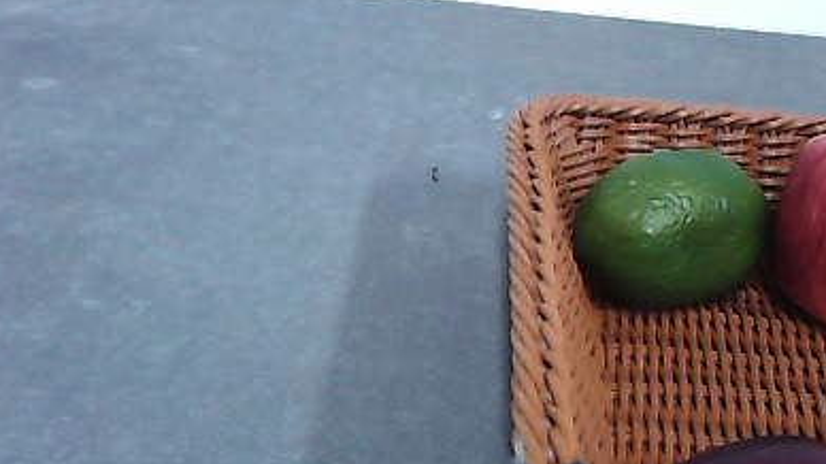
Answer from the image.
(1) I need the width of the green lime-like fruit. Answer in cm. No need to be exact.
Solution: ~7 centimeters
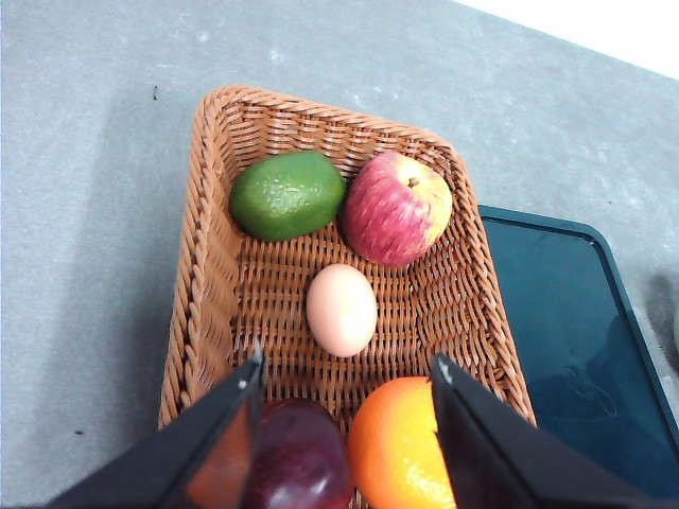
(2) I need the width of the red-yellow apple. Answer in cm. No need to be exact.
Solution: ~7 centimeters
